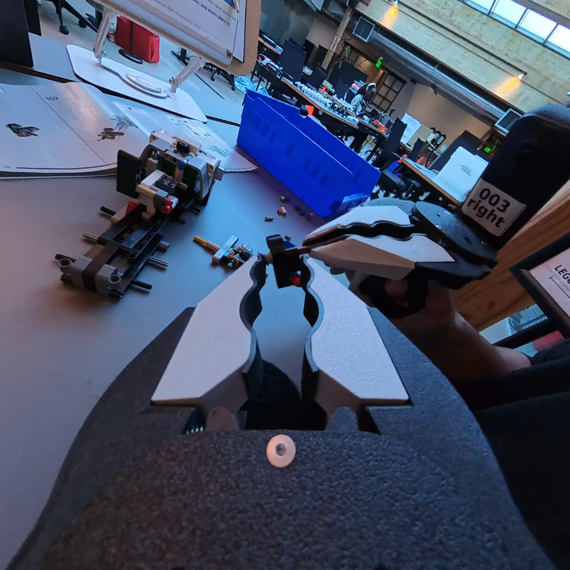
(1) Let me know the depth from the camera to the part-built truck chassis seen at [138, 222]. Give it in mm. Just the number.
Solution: 231
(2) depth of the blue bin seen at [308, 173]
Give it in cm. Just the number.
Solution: 46
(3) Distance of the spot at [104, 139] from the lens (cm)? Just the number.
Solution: 29
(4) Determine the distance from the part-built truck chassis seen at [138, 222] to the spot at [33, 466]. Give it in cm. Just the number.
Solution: 19
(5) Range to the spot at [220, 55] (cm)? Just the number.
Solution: 43
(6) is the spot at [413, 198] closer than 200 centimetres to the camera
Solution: No.
